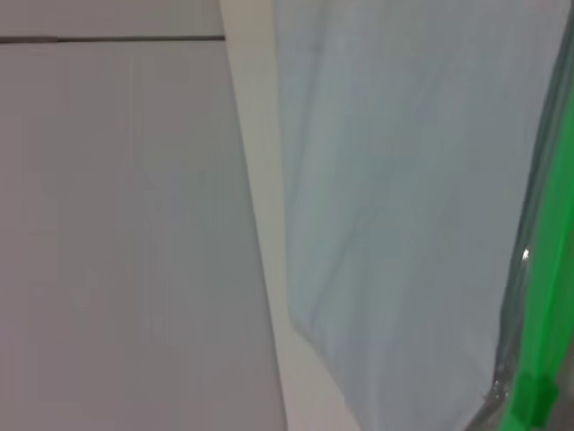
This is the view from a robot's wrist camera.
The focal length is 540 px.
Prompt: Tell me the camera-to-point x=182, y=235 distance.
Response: ~15.4 inches.

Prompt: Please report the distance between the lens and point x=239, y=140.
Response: ~16.6 inches.

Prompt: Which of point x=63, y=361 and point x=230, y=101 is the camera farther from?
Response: Point x=230, y=101.

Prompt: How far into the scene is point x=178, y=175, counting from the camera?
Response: ~15.5 inches.

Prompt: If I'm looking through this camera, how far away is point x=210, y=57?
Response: ~16.3 inches.

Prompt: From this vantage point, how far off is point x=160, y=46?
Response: ~15.6 inches.

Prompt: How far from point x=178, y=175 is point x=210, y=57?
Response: ~3.7 inches.

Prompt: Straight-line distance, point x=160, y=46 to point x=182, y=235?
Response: ~5.4 inches.

